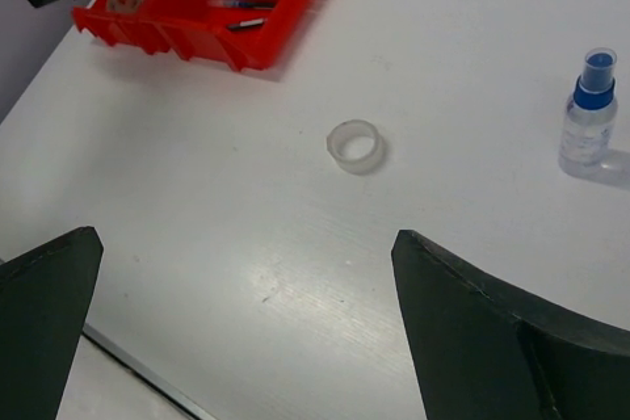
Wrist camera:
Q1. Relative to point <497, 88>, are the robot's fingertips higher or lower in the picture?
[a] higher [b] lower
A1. b

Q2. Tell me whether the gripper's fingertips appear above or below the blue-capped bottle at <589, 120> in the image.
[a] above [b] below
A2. b

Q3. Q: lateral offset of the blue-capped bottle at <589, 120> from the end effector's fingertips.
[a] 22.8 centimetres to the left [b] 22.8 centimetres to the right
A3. b

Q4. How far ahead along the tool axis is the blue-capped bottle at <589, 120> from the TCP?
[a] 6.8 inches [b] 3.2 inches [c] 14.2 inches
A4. a

